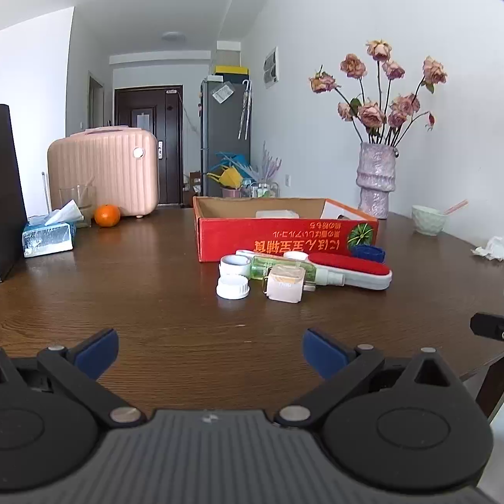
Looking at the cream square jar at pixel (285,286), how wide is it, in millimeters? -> It measures about 43 millimeters.
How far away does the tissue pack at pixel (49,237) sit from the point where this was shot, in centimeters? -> 47.5 centimeters or so.
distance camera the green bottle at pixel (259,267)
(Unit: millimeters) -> Looks like 377 millimeters.
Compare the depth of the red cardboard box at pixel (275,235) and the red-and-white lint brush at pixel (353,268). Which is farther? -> The red cardboard box is more distant.
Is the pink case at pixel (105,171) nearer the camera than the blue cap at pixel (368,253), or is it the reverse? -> The nearer one is the blue cap.
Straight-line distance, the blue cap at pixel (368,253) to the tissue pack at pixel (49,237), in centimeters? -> About 54.4 centimeters.
